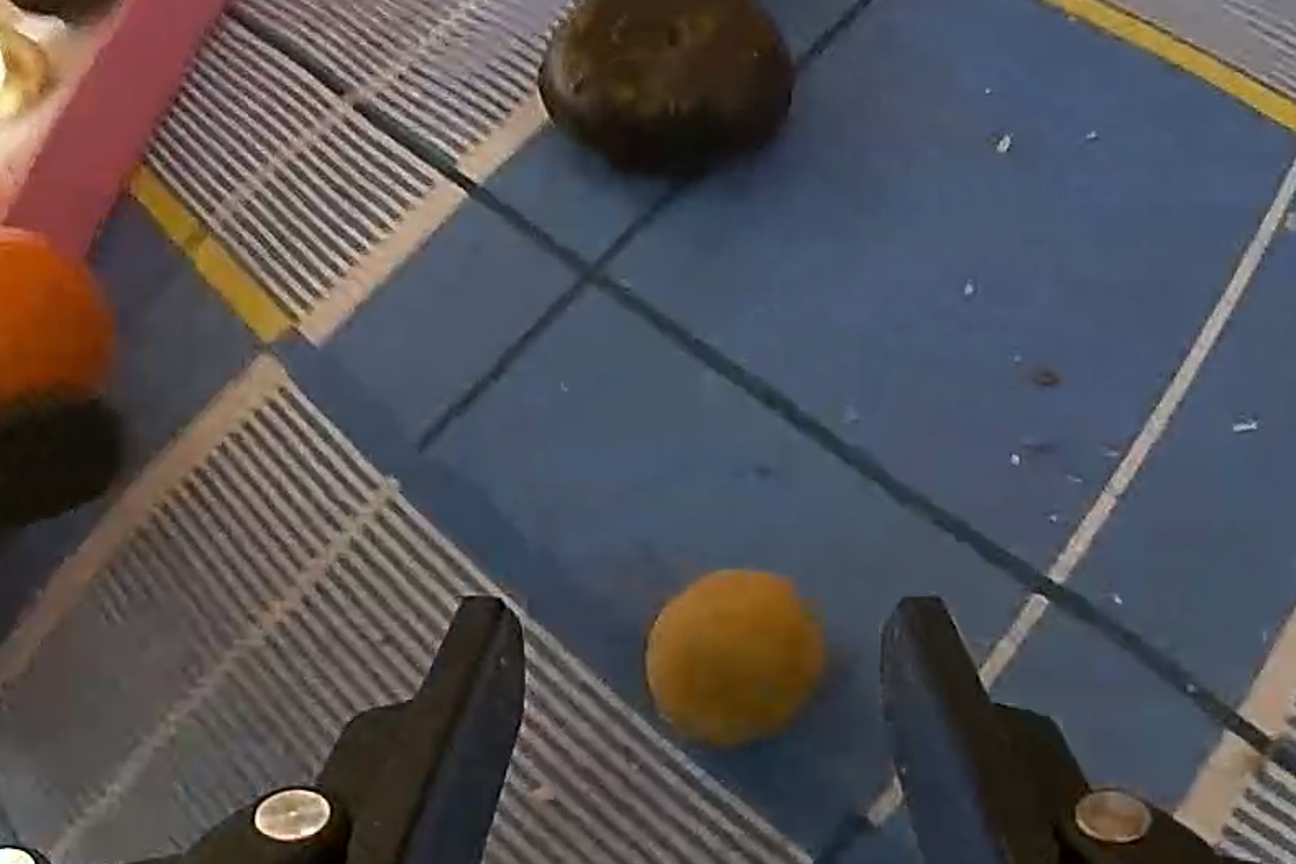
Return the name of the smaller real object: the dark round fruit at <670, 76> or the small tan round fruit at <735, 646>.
The small tan round fruit.
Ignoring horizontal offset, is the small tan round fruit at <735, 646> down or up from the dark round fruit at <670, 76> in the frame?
Down.
